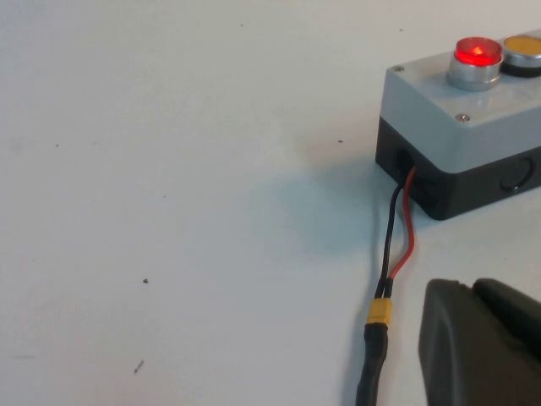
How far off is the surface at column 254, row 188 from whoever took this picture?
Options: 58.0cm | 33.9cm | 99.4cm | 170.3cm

33.9cm

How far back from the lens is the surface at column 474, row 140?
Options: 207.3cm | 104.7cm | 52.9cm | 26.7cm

26.7cm

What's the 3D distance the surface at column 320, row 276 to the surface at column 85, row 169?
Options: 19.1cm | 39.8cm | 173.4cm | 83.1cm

19.1cm

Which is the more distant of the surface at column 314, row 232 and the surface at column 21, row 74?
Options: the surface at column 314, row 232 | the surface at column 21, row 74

the surface at column 21, row 74

